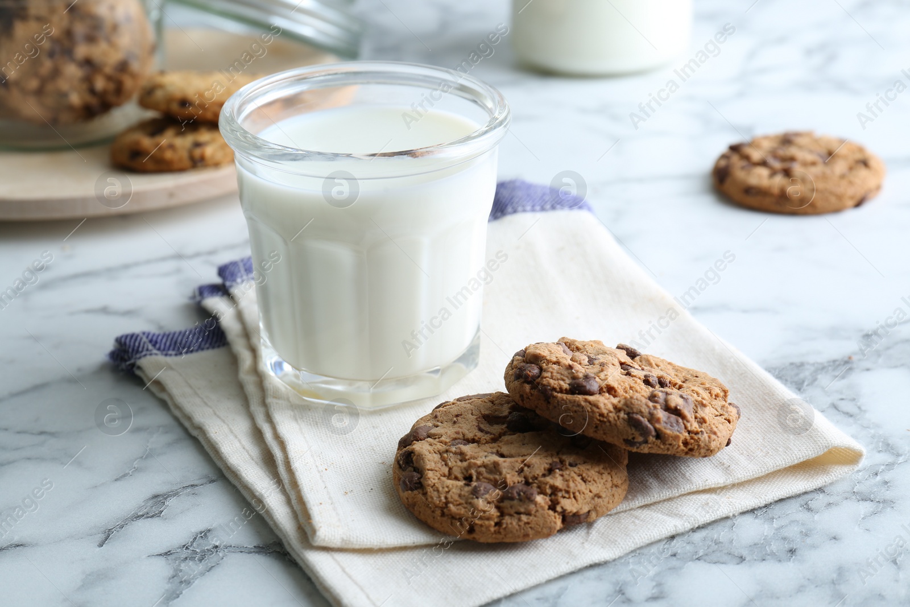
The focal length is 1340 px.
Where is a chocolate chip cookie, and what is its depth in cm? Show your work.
Pixel: (503, 473)
Opposite edges: (396, 459), (627, 485)
Span in pixels = sqrt((627 - 396)**2 + (485 - 459)**2) = 232 px
Real span ~ 6.3 cm
Depth = focal length * real span / span in pixels = 1340 * 6.3 / 232 = 36.4 cm
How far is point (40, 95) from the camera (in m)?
0.53
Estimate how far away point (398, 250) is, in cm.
38.5
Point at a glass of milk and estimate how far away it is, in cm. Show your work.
Pixel: (367, 223)
Opposite edges: (362, 62), (375, 406)
Span in pixels = sqrt((375 - 362)**2 + (406 - 62)**2) = 344 px
Real span ~ 10.2 cm
Depth = focal length * real span / span in pixels = 1340 * 10.2 / 344 = 39.7 cm
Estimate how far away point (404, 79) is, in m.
0.43
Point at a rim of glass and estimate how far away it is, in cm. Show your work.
Pixel: (363, 77)
Opposite edges: (221, 110), (508, 104)
Span in pixels = sqrt((508 - 221)**2 + (110 - 104)**2) = 287 px
Real span ~ 8.7 cm
Depth = focal length * real span / span in pixels = 1340 * 8.7 / 287 = 40.6 cm
